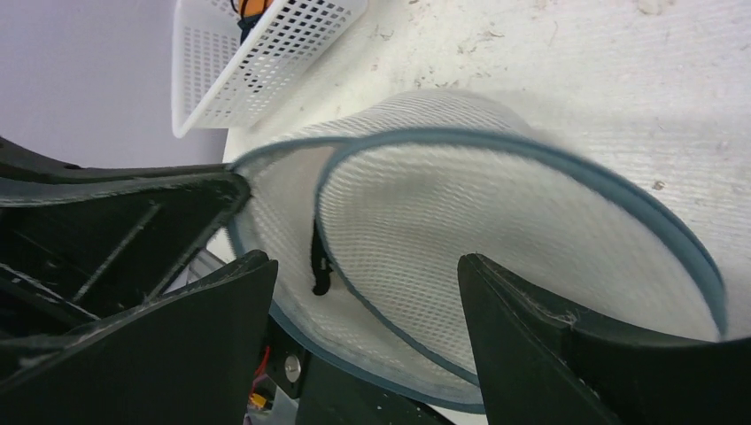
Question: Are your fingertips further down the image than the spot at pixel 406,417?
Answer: no

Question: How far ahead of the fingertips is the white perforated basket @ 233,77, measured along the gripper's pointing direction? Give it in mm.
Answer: 314mm

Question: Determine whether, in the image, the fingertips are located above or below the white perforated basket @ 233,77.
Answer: below

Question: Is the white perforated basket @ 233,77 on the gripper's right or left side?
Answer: left

